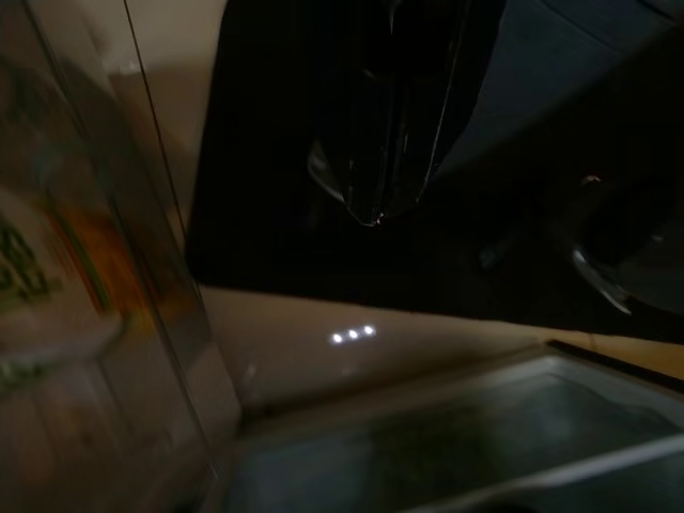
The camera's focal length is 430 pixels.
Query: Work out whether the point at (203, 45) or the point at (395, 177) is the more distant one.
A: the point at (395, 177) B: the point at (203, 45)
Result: B
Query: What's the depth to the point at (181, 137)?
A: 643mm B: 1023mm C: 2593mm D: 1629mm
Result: A
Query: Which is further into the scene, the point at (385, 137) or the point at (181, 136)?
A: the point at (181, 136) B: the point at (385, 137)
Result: A
